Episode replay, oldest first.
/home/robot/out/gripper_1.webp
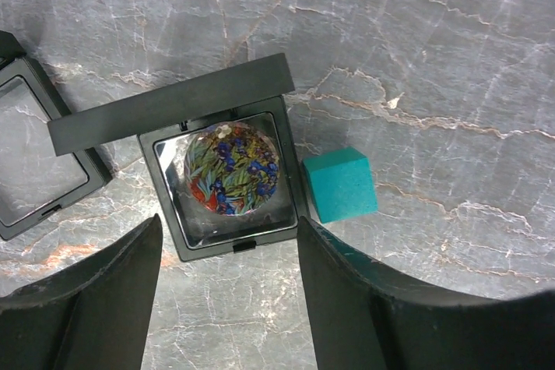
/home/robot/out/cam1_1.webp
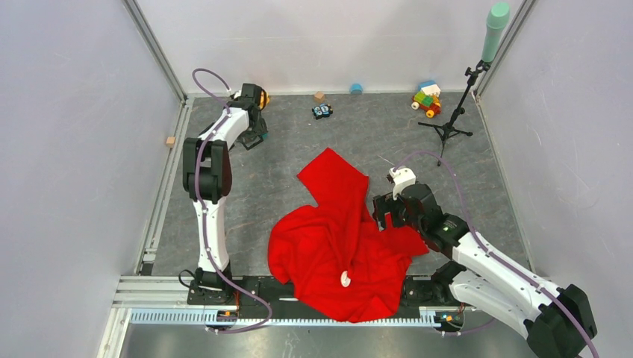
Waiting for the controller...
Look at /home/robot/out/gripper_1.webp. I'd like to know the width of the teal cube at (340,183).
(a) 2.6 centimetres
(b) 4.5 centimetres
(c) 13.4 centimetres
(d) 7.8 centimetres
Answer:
(a) 2.6 centimetres
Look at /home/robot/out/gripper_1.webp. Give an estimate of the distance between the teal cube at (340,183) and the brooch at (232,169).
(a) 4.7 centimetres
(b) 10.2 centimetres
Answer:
(a) 4.7 centimetres
